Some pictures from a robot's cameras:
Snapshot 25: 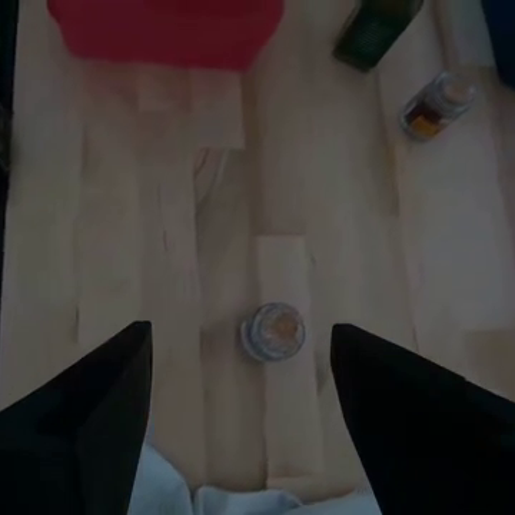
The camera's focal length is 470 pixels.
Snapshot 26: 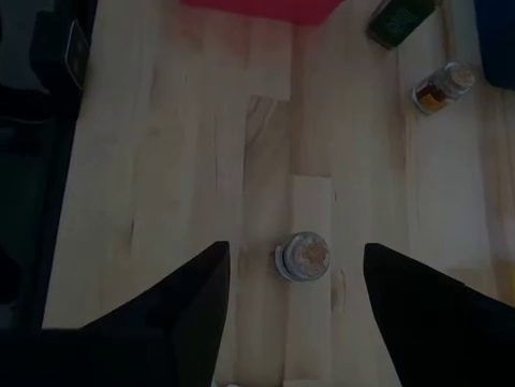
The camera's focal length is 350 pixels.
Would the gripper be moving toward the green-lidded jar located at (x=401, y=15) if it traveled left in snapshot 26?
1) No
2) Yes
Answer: 1)
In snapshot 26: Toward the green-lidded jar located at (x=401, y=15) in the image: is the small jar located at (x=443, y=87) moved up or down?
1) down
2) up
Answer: 2)
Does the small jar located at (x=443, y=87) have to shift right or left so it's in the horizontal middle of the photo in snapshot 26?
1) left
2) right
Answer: 1)
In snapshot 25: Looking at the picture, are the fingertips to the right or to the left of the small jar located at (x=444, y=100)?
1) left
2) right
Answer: 1)
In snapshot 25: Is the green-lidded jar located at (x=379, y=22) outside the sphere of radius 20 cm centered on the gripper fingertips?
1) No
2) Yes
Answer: 2)
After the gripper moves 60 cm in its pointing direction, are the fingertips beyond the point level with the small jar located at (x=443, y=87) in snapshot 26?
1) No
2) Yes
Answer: 2)
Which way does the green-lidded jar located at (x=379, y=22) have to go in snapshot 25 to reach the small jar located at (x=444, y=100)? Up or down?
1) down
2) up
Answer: 1)
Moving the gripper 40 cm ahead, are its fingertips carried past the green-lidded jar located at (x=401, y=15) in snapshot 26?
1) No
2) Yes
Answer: 2)
